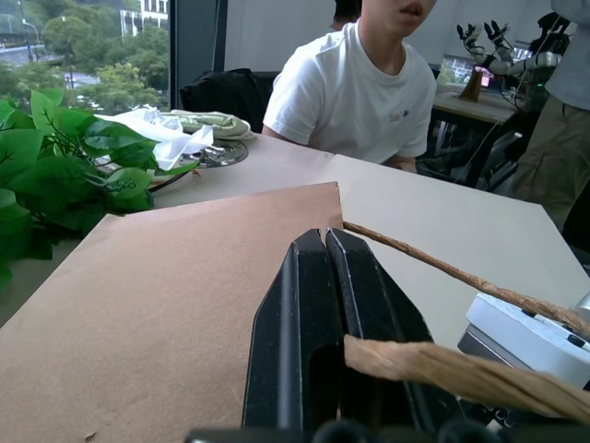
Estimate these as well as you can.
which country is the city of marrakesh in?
marrakesh is in morocco.
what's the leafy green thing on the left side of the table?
a plant
Am I right that the surface at <35, 242> is closer to the camera than the white T-shirt at pixel <355, 89>, or not?
Yes
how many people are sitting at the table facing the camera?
just one
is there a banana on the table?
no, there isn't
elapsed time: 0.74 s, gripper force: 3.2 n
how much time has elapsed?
0.74 s
What's the depth of the surface at <47, 197> in this frame (centimetres)? Round it. Write numbers in words.
Thirty-four centimetres
